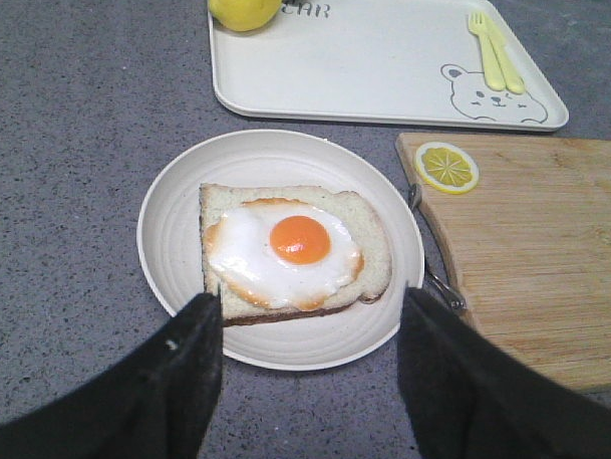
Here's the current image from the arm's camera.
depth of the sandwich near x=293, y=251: 33.1cm
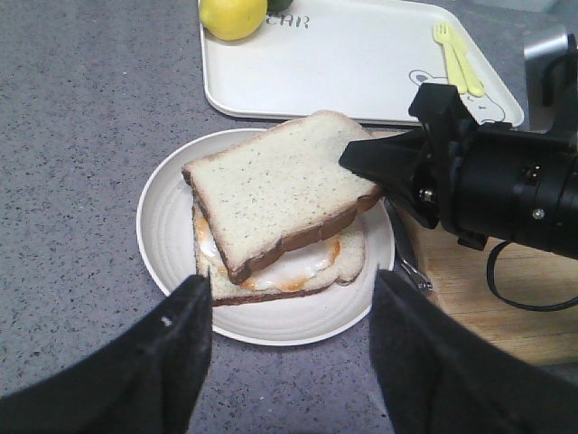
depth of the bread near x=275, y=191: 31.2cm
